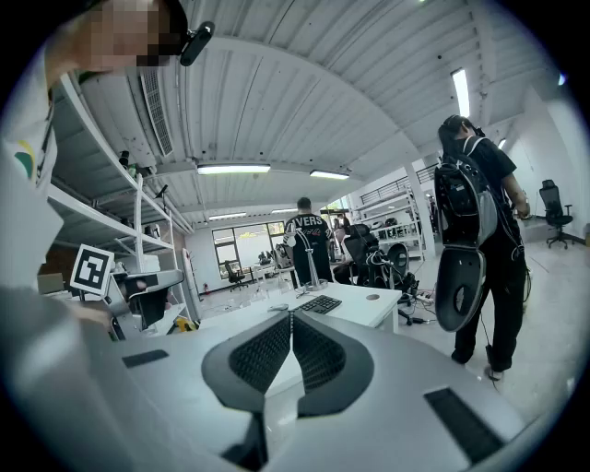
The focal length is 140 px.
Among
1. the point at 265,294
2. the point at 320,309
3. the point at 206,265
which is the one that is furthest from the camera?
the point at 206,265

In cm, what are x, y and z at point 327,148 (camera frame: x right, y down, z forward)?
(75.2, -202.6, 264.7)

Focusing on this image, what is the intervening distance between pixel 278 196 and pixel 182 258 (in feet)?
11.463

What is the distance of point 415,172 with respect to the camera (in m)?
3.040

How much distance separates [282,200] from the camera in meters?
4.864

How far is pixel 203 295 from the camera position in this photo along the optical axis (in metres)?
4.457

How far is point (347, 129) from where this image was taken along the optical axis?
6.904ft

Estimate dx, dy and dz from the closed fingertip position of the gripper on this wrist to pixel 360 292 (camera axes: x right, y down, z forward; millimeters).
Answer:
(352, 204, 538)

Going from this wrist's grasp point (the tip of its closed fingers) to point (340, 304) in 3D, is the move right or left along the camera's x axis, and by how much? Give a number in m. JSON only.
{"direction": "right", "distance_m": 0.222}

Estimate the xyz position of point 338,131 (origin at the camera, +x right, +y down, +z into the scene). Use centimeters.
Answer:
(85.7, -207.8, 213.8)

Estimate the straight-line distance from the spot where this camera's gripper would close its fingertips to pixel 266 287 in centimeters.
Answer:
453.0

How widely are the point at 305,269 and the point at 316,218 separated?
69.6 centimetres

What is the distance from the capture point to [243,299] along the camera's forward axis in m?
3.446

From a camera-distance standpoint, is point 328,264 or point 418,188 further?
point 418,188

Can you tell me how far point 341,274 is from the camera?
2136 millimetres

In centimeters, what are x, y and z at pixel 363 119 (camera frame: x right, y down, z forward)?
(125.9, -219.1, 184.7)

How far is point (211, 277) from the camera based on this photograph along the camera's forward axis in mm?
4757

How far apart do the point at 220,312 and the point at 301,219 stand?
2.699 metres

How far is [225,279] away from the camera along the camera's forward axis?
491.1 centimetres

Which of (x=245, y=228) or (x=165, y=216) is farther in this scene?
(x=245, y=228)

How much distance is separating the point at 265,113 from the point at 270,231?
4.032 m

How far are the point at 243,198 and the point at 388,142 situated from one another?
13.904ft

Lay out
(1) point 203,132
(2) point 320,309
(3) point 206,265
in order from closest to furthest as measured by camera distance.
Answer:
1. (2) point 320,309
2. (1) point 203,132
3. (3) point 206,265

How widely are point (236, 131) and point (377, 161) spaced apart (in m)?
3.766

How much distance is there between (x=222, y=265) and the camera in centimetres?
489.1

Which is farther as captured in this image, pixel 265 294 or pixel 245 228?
pixel 245 228

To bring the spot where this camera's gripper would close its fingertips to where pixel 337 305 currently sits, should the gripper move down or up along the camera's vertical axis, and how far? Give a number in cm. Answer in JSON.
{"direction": "down", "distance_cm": 22.7}
